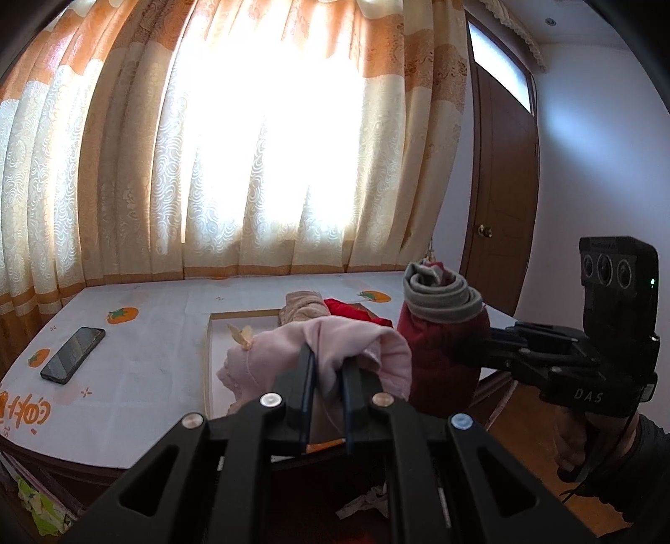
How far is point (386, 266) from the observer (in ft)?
2.893

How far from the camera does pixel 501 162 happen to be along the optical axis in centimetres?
100.6

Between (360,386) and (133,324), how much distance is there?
0.491 metres

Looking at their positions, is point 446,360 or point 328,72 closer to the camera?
point 446,360

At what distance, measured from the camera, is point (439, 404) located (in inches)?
5.90

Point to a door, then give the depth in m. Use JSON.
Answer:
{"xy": [503, 209], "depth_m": 1.113}

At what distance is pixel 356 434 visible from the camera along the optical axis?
2.59 inches

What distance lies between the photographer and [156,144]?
0.448m

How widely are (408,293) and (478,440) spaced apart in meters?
0.099

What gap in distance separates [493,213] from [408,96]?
30.07 inches

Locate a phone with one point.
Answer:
(73, 356)

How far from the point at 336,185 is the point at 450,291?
0.651 metres

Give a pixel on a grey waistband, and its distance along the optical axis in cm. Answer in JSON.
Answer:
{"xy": [445, 305], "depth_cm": 13.0}

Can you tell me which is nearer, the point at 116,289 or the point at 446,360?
the point at 446,360

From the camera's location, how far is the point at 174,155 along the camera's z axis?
1.592ft

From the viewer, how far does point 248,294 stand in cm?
58.8

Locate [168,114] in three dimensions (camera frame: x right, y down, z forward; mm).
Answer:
(-388, -417, 427)

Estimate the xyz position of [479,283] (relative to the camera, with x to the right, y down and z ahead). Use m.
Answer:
(0.817, -0.015, 1.202)

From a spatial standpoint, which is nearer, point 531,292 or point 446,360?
point 446,360

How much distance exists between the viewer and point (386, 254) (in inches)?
33.59

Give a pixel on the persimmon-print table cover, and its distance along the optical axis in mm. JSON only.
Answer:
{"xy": [147, 335], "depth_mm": 361}
